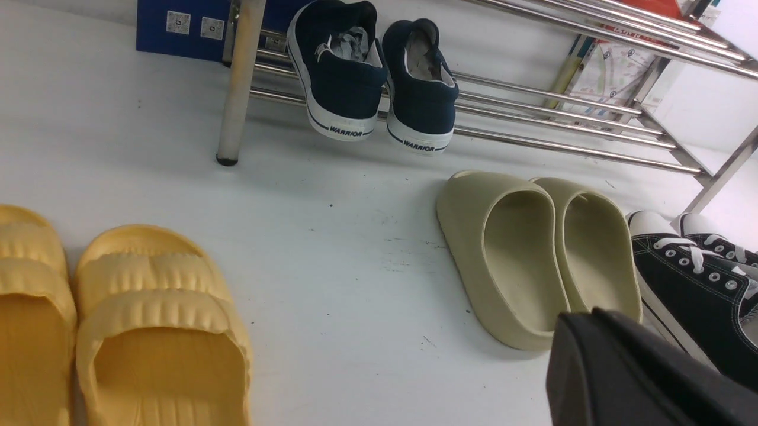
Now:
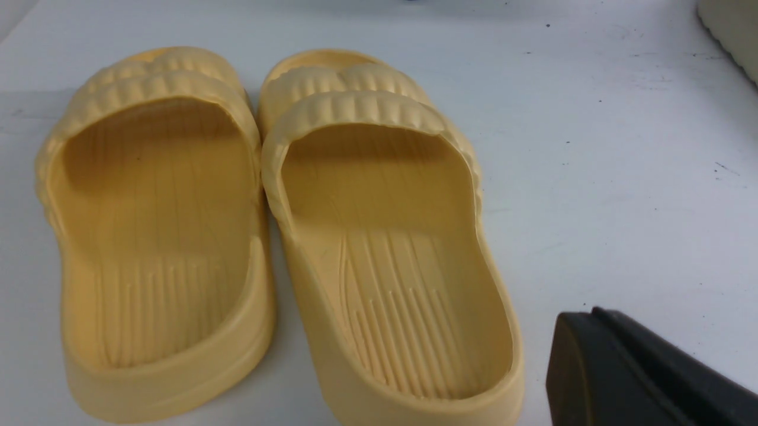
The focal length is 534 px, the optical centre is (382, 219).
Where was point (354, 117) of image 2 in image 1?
[158, 321]
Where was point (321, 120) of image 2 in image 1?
[132, 324]
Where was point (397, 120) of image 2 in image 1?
[191, 323]
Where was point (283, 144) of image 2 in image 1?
[98, 340]
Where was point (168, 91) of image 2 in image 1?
[4, 288]
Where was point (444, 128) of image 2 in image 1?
[228, 326]
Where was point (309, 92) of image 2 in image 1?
[125, 287]
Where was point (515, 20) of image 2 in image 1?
[307, 197]
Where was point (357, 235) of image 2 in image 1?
[151, 402]
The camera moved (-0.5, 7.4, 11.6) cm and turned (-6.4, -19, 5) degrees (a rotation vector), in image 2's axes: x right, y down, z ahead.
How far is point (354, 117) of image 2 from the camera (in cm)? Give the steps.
In image 1: (158, 321)
Lens distortion: small
Without the rotation = (158, 321) rotated by (6.4, 19, -5) degrees = (355, 265)
Disparity in y = 265 - 117 = 148 px
Pixels from centre = 265 - 219 = 46 px
Depth = (focal length * move down - pixels from centre * move ahead) / disparity = (534 * 7.4 - 46 * 11.6) / 148 = (3951.6 - 533.6) / 148 = 3418 / 148 = 23.1 cm
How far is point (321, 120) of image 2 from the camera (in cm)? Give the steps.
In image 1: (132, 324)
Lens distortion: small
Without the rotation = (132, 324) rotated by (6.4, 19, -5) degrees = (334, 268)
Disparity in y = 268 - 120 = 148 px
Pixels from centre = 268 - 219 = 49 px
Depth = (focal length * move down - pixels from centre * move ahead) / disparity = (534 * 7.4 - 49 * 11.6) / 148 = (3951.6 - 568.4) / 148 = 3383.2 / 148 = 22.9 cm
